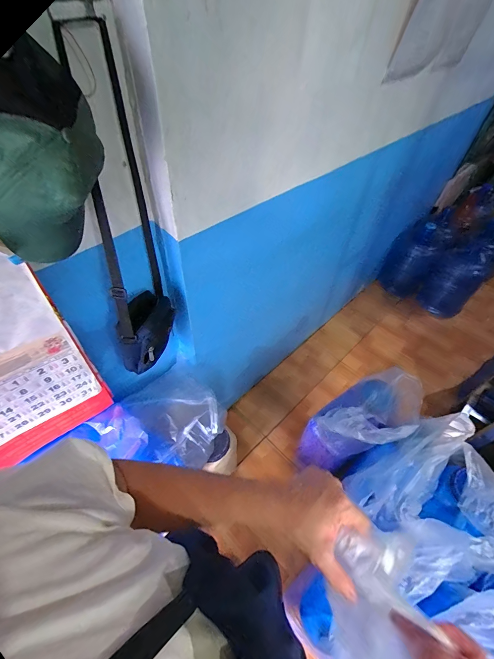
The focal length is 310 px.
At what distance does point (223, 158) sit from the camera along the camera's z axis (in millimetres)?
588

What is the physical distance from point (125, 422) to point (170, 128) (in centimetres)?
66.3

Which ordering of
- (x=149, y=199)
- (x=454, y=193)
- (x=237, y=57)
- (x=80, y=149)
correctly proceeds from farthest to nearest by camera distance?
(x=454, y=193), (x=149, y=199), (x=237, y=57), (x=80, y=149)

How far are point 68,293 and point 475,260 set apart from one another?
1.91m

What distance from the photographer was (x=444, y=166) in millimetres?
1677

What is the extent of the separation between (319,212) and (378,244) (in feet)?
2.44

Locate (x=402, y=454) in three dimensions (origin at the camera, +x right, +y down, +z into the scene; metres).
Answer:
(0.431, 0.346, 0.847)

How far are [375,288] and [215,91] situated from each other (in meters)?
1.64

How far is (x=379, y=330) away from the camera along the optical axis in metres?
1.76

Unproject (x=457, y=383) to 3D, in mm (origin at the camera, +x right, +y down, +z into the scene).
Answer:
(1067, 273, 1548)

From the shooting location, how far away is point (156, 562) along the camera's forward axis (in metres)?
0.23

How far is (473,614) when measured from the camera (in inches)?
25.89

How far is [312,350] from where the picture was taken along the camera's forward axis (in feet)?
5.42

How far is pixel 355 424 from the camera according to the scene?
869 millimetres

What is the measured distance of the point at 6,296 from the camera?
50.4cm

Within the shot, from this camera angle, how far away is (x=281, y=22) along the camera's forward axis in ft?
1.69

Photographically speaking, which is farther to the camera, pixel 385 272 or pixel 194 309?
pixel 385 272

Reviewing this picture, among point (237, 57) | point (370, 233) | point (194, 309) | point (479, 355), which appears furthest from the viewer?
point (479, 355)

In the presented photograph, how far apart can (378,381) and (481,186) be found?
1.93 meters

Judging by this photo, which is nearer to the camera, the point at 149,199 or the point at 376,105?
the point at 149,199

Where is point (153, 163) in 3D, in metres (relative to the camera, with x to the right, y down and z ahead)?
(-0.166, -0.296, 0.543)

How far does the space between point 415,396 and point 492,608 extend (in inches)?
19.45
